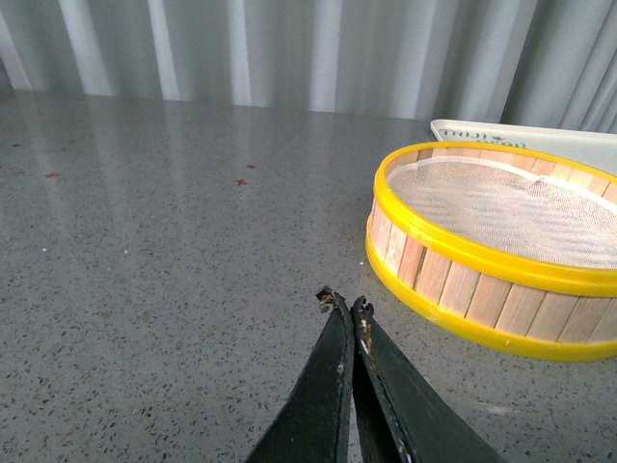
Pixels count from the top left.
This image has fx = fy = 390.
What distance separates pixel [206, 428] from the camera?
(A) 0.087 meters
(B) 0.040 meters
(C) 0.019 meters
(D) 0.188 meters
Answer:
D
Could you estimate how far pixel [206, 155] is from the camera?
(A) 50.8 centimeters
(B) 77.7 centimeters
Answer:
A
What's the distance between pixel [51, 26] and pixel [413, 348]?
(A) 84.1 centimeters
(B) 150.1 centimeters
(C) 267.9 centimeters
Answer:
A
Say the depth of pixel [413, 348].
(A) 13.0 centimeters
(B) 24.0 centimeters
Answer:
B
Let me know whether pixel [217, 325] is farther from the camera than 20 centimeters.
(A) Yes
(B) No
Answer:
A
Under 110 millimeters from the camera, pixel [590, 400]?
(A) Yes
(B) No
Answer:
B
